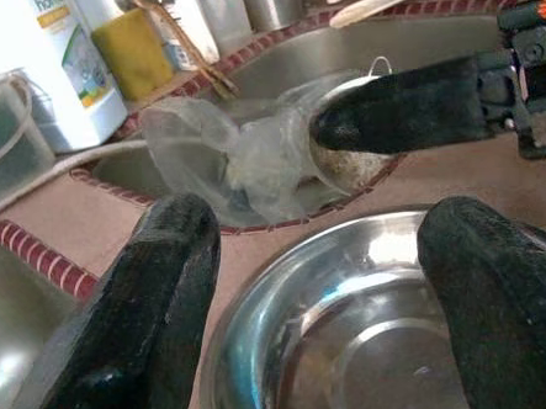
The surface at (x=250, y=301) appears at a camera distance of 206 millimetres.
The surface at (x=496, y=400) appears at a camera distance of 73 millimetres.
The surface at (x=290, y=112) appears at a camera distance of 635 millimetres.
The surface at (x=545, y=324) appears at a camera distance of 63 millimetres.
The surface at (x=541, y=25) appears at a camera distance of 151 millimetres.
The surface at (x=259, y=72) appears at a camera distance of 637 millimetres.
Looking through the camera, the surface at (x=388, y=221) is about 223 millimetres away.
